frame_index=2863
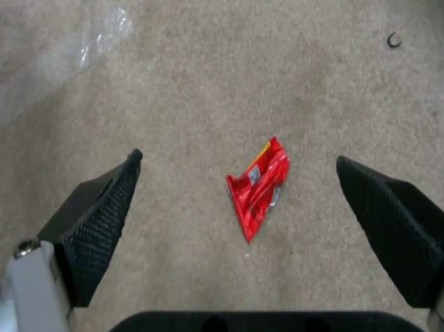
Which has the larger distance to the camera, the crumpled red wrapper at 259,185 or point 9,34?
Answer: point 9,34
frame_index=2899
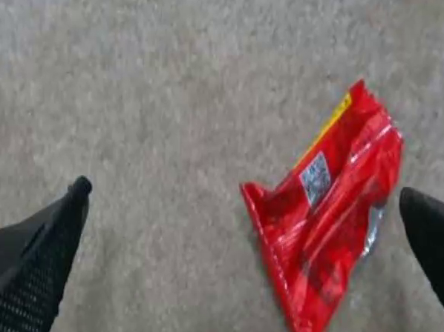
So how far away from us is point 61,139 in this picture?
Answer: 17.4 cm
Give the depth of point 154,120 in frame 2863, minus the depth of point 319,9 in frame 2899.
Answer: 9.7 cm
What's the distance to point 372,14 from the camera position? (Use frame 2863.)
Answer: 29.9 cm
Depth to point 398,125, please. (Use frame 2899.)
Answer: 16.5 cm
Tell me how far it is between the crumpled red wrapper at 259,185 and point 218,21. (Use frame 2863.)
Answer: 17.8 cm
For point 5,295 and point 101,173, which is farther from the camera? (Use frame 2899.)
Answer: point 101,173
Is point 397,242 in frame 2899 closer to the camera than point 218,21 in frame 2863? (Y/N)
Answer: Y
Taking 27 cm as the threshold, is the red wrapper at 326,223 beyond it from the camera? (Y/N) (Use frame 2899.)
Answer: N
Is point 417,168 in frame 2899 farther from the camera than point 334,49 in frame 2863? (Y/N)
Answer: N
